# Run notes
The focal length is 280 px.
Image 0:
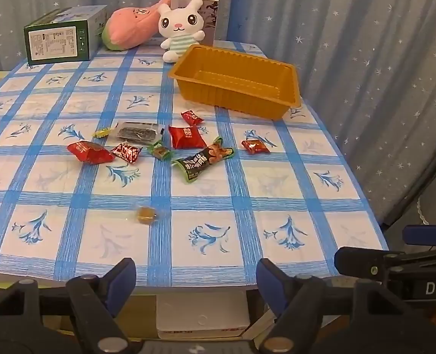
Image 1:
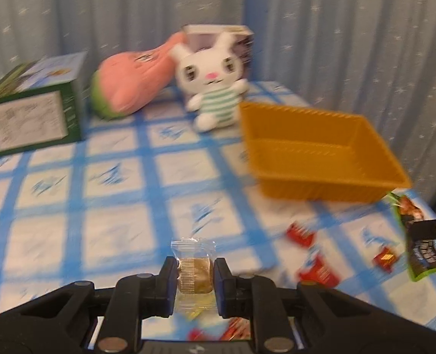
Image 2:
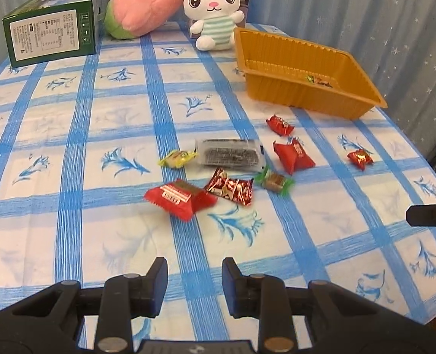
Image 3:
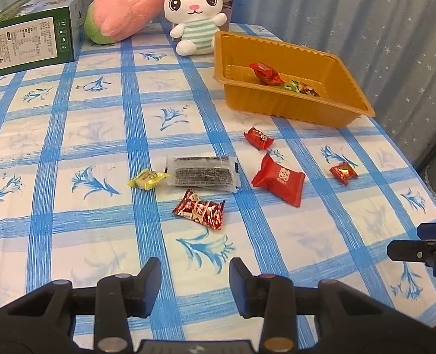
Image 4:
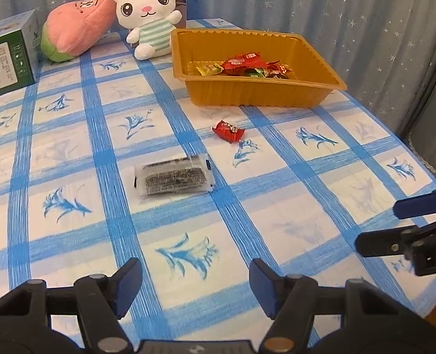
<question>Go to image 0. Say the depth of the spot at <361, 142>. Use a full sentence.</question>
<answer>The photo places the spot at <361, 142> at a depth of 123.5 centimeters.</answer>
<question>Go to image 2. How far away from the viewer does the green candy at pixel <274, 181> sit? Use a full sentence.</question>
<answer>The camera's distance to the green candy at pixel <274, 181> comes out to 33.0 centimeters.</answer>
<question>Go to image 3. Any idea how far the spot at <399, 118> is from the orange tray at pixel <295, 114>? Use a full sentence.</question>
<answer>Measured point to point, the spot at <399, 118> and the orange tray at pixel <295, 114> are 101.9 centimeters apart.</answer>
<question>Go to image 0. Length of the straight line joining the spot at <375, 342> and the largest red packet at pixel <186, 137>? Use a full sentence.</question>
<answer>The vector from the spot at <375, 342> to the largest red packet at pixel <186, 137> has a length of 44.3 centimeters.</answer>
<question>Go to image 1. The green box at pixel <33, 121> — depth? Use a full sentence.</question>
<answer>The depth of the green box at pixel <33, 121> is 44.3 centimeters.</answer>
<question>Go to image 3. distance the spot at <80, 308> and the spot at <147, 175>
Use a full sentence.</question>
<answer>distance from the spot at <80, 308> to the spot at <147, 175> is roughly 24.4 centimeters</answer>
